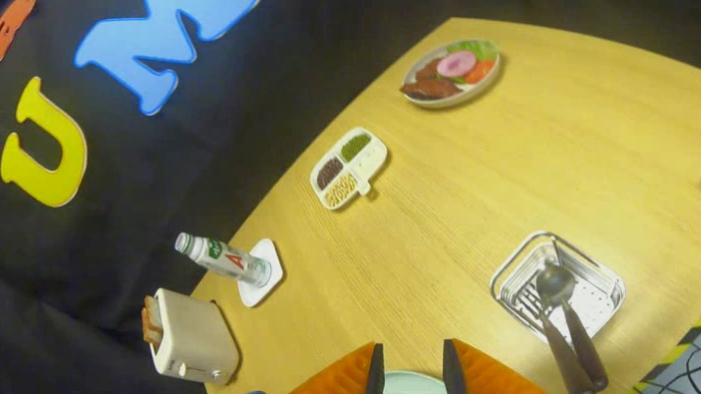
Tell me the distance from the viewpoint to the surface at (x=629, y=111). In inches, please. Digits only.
12.6
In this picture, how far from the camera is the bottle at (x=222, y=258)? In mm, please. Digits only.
563
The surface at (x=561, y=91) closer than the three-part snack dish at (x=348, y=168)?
yep
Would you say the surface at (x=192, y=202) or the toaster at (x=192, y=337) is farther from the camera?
surface at (x=192, y=202)
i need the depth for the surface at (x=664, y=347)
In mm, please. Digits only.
159
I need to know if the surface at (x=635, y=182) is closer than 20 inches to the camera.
yep
